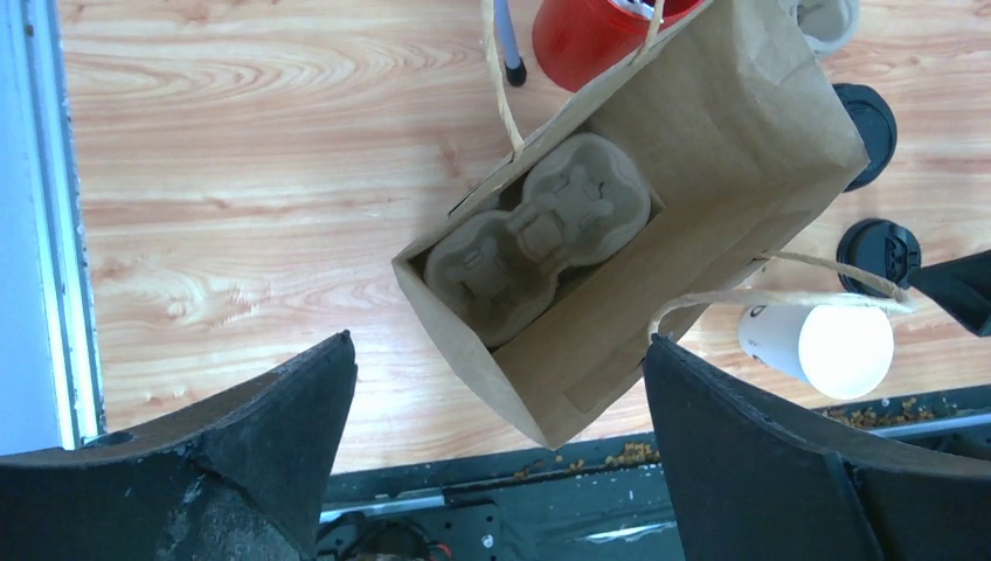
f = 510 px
Question: Sideways distance, fingertips to the pulp tray at column 538, row 234? Round it.
Answer: Right: 3 cm.

Question: How far ahead of the fingertips is the pulp tray at column 538, row 234, measured along the gripper's pointing direction? Round it.
Answer: About 24 cm.

